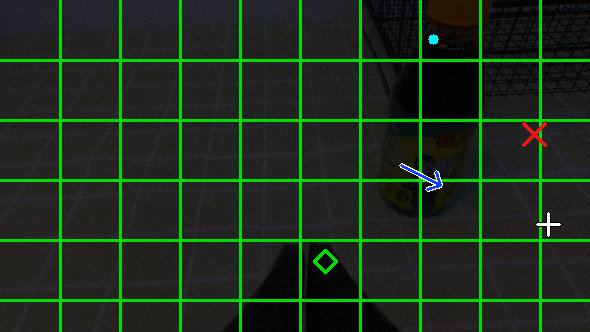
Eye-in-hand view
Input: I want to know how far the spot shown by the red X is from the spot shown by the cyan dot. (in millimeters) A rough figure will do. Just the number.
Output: 196
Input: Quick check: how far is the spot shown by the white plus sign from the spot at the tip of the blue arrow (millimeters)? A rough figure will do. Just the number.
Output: 88
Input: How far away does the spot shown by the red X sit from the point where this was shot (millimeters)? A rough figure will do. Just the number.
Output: 363
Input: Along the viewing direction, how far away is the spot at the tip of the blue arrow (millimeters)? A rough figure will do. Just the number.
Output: 274
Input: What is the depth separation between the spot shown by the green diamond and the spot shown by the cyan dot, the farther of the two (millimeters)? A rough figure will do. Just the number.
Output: 122
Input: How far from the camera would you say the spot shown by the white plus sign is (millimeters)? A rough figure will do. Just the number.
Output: 293
